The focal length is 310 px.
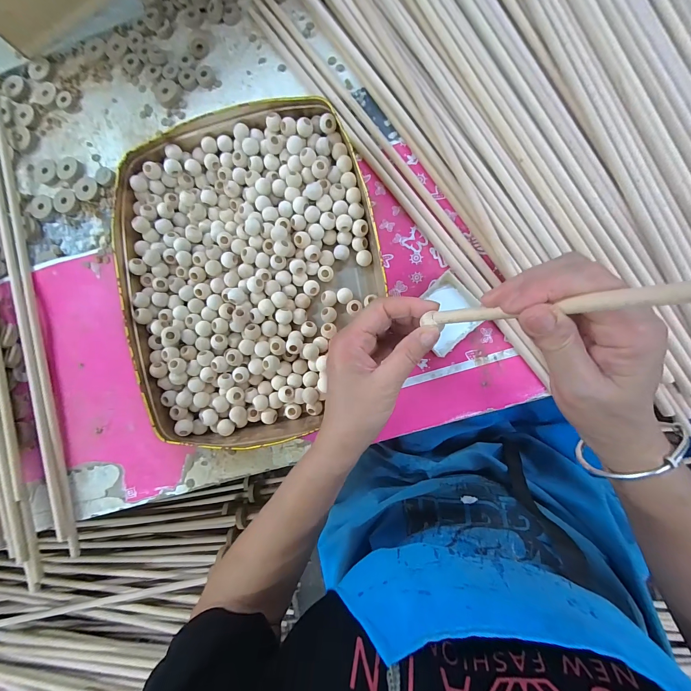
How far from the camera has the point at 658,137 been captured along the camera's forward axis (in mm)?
322

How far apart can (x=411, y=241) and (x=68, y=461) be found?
21.09 inches

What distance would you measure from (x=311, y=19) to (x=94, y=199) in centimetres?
38.4

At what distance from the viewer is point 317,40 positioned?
1.357 ft

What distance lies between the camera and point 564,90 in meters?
0.34

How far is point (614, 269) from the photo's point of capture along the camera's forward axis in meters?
0.33

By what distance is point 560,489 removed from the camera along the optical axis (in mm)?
388

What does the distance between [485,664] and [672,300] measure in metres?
0.23

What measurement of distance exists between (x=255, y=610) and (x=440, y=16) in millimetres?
665

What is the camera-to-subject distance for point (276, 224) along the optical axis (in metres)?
0.36

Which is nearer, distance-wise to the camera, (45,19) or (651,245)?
(651,245)

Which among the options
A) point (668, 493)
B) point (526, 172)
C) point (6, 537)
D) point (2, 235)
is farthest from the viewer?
point (2, 235)

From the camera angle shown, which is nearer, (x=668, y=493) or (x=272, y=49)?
(x=668, y=493)

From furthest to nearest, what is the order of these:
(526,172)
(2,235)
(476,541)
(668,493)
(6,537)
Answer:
(2,235) > (6,537) > (526,172) > (476,541) > (668,493)

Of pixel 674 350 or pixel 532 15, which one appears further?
pixel 532 15

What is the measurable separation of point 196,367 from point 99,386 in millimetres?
167

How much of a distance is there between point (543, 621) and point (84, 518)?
0.52 m

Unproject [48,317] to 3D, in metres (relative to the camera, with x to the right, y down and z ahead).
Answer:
(-0.410, -0.038, 0.430)

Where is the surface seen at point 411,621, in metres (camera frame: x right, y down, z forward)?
(0.039, 0.161, 0.182)

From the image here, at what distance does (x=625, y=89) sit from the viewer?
0.33 metres

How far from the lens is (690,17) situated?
33.6 cm

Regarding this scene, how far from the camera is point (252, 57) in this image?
0.43 metres

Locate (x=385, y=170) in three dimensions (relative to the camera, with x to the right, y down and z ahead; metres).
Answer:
(0.050, -0.221, 0.393)
